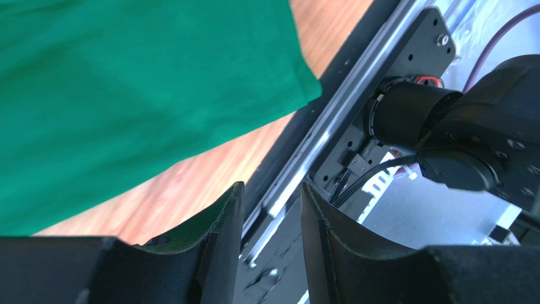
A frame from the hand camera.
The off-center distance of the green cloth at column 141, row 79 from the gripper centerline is 8.3 cm to the left.
